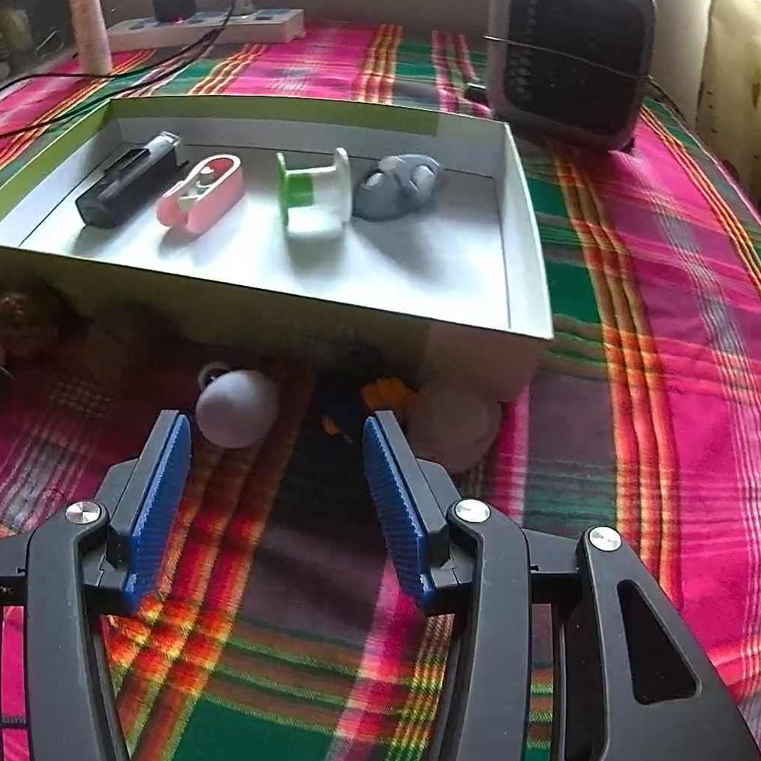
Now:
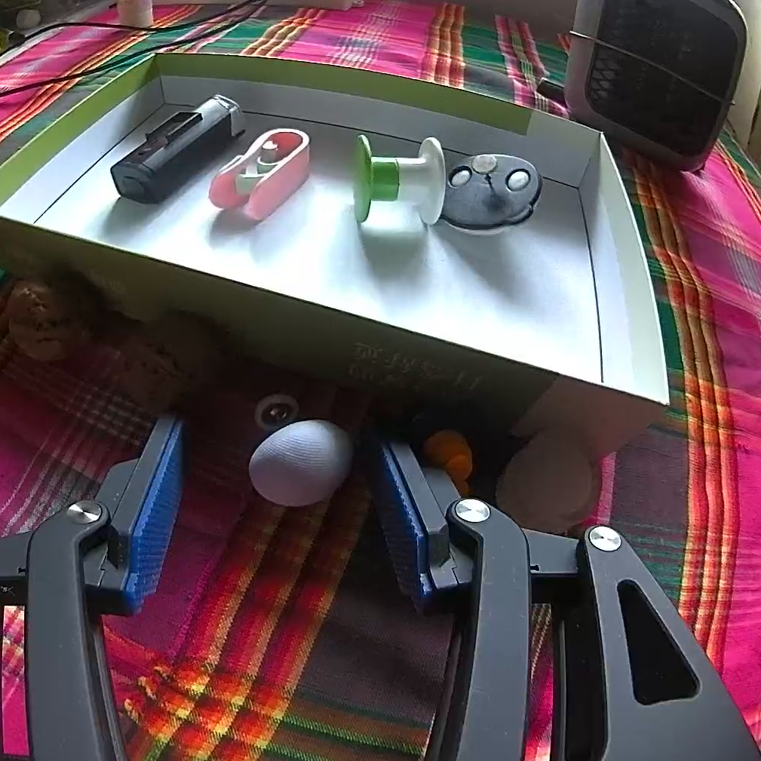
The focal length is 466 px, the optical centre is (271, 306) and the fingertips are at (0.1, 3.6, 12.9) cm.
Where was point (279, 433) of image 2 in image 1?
[214, 385]
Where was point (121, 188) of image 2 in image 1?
[85, 218]
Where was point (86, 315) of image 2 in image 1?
[56, 316]
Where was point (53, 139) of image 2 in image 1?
[26, 180]
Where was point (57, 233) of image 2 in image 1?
[36, 252]
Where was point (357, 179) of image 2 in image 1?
[280, 191]
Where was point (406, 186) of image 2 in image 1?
[321, 192]
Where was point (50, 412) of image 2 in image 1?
[29, 398]
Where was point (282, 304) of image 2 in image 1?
[223, 292]
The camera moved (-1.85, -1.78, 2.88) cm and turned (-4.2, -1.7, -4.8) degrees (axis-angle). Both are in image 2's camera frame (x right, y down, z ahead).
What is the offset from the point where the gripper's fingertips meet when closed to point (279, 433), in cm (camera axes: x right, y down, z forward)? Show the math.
Match in image 1: (214, 385)
Lens distortion: small
Without the rotation = (214, 385) rotated by (4.2, 1.7, 4.8) degrees = (224, 346)
Shift in y = 346 - 433 = -87 px
Pixels from centre = 346 - 306 = 40 px
Depth = (focal length * move down - pixels from centre * move ahead) / shift = (466 * (-1.78) - 40 * 2.88) / (-87) = (-829.48 - 115.2) / (-87) = -944.68 / (-87) = 10.9 cm
Right of the camera = (x - centre x) * depth / focal length = (279 - 271) * 10.9 / 466 = 0.2 cm
Down from the camera = (y - centre y) * depth / focal length = (433 - 306) * 10.9 / 466 = 3.0 cm
From the fingertips = (right, down, depth) - fingertips = (0.2, 3.0, 10.9) - (0.1, 3.6, 12.9) = (0.1, -0.6, -2.0) cm
Is that point where the fingertips would close? maybe
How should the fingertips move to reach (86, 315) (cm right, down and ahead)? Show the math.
Match in image 1: (56, 316)
Lens distortion: large, but it mostly cancels out here
Without the rotation = (56, 316) rotated by (4.2, 1.7, 4.8) degrees = (73, 265)
Shift in y = 265 - 315 = -50 px
Pixels from centre = 265 - 306 = -41 px
Depth = (focal length * move down - pixels from centre * move ahead) / shift = (466 * (-1.78) - (-41) * 2.88) / (-50) = (-829.48 - (-118.08)) / (-50) = -711.4 / (-50) = 14.2 cm
Right of the camera: about -6.0 cm
Down from the camera: about 0.3 cm
From the fingertips = (right, down, depth) - fingertips = (-6.0, 0.3, 14.2) - (0.1, 3.6, 12.9) = (-6.1, -3.3, 1.3) cm
Is that point where the fingertips would close? no
